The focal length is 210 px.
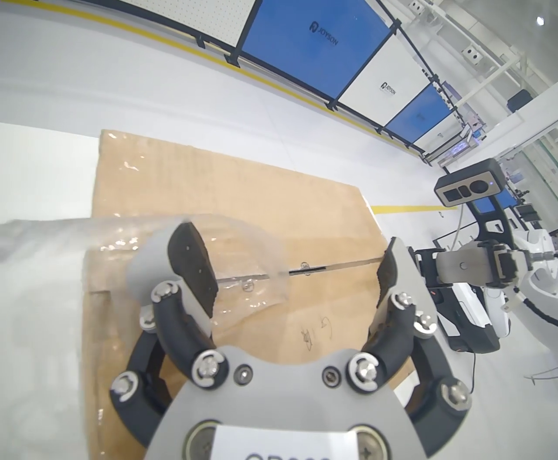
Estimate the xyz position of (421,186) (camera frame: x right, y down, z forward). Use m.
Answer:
(2.331, -0.740, 3.441)

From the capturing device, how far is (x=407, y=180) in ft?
10.39

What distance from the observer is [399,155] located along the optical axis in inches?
139.19

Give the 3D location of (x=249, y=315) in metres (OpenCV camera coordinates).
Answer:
(-0.022, 0.056, 0.136)

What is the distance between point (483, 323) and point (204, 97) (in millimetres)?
2712

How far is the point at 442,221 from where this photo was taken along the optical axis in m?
3.23

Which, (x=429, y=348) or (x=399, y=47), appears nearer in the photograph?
(x=429, y=348)

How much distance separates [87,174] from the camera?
0.27m

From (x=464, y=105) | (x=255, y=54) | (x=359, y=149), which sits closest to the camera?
(x=255, y=54)

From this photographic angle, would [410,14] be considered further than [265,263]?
Yes

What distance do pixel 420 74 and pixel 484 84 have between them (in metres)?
2.98

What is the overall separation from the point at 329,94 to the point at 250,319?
3135mm

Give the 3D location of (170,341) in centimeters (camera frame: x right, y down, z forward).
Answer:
(-3.6, 3.6, 6.5)

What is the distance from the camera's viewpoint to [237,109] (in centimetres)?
162.8

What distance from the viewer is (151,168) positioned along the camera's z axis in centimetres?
14.6

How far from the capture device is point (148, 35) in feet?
4.74

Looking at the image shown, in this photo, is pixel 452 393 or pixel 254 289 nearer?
pixel 452 393

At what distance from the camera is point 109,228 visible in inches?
4.23

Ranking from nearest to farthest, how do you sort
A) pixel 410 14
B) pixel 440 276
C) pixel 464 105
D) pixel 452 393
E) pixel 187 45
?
1. pixel 452 393
2. pixel 440 276
3. pixel 187 45
4. pixel 410 14
5. pixel 464 105

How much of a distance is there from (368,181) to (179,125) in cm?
194.8

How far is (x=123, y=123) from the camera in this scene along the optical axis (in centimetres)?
103.4

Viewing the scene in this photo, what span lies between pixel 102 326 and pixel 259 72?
2621 mm

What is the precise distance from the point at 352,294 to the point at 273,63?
2.61 m
